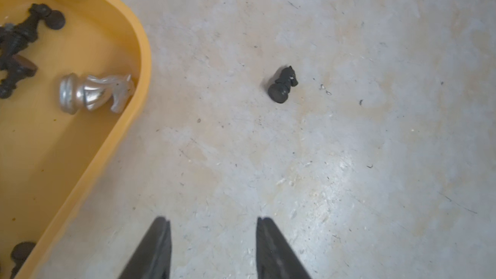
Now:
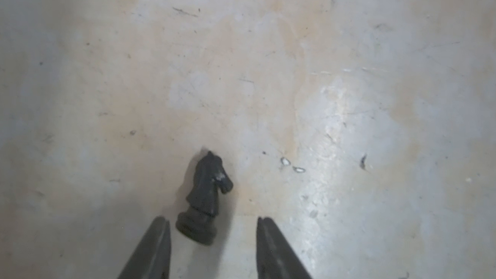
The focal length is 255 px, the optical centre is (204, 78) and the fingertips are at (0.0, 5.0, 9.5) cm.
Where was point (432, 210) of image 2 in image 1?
[391, 138]
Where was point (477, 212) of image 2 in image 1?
[415, 149]
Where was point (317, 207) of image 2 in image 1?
[333, 114]
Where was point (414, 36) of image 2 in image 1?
[398, 54]
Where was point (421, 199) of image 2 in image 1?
[386, 131]
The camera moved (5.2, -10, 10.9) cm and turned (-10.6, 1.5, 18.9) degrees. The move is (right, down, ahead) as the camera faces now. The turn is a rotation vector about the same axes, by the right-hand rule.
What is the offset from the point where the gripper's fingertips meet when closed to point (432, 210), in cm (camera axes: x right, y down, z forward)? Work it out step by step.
In image 1: (391, 138)
Lens distortion: small
Without the rotation = (391, 138) rotated by (10.6, -1.5, -18.9) degrees = (382, 29)
Disparity in y = 29 - 210 = -181 px
Pixels from centre = 29 - 78 = -49 px
Depth = (focal length × move down - pixels from centre × move ahead) / disparity = (255 × (-10) - (-49) × 10.9) / (-181) = (-2550 - (-534.1)) / (-181) = -2015.9 / (-181) = 11.1 cm
Right of the camera ≈ 10.0 cm
Down from the camera ≈ 5.4 cm
From the fingertips = (right, down, depth) - fingertips = (10.0, 5.4, 11.1) - (0.0, 5.0, 9.5) = (10.0, 0.4, 1.6) cm
Is that point where the fingertips would close? no
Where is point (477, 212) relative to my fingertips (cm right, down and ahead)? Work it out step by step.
In image 1: (415, 149)
Lens distortion: small
Without the rotation = (415, 149) rotated by (10.6, -1.5, -18.9) degrees = (406, 32)
Disparity in y = 32 - 212 = -180 px
Pixels from centre = 32 - 78 = -46 px
Depth = (focal length × move down - pixels from centre × move ahead) / disparity = (255 × (-10) - (-46) × 10.9) / (-180) = (-2550 - (-501.4)) / (-180) = -2048.6 / (-180) = 11.4 cm
Right of the camera ≈ 12.3 cm
Down from the camera ≈ 5.6 cm
From the fingertips = (right, down, depth) - fingertips = (12.3, 5.6, 11.4) - (0.0, 5.0, 9.5) = (12.3, 0.6, 1.9) cm
Is that point where the fingertips would close? no
